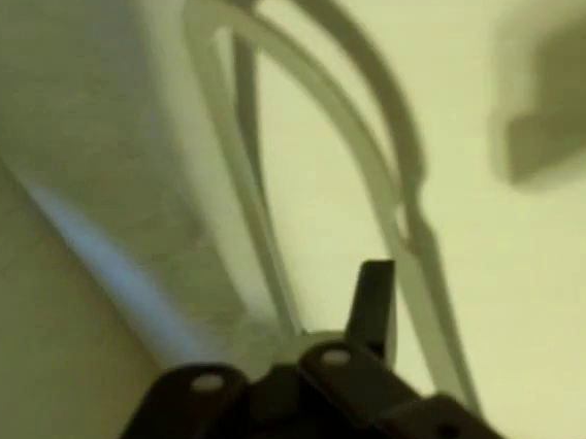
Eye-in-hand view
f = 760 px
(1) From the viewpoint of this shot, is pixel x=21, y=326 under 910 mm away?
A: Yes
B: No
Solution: B
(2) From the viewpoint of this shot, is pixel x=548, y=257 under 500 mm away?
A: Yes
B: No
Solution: A
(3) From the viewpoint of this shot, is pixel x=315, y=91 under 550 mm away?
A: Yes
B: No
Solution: A
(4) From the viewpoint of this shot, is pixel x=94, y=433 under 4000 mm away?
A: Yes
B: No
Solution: A
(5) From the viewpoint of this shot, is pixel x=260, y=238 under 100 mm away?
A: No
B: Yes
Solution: A
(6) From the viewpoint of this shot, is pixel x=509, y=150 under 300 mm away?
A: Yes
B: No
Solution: A
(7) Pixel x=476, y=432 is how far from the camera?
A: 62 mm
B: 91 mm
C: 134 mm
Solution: B
